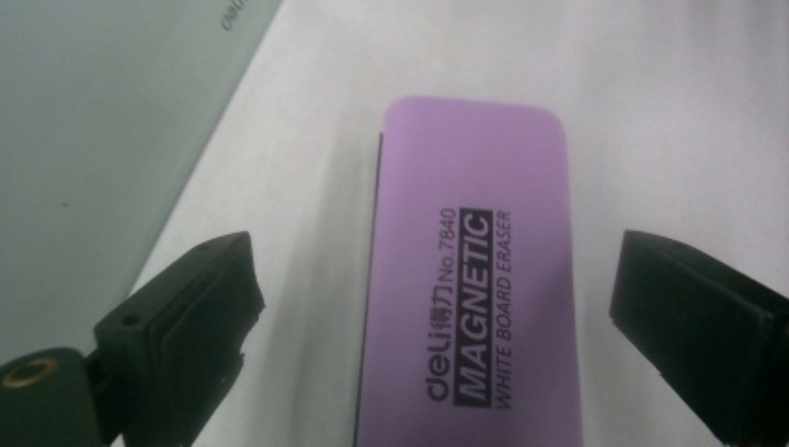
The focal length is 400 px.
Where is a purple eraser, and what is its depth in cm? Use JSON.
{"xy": [469, 362], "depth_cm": 9.1}
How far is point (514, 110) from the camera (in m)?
0.11
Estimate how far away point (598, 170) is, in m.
0.14
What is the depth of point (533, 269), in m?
0.10
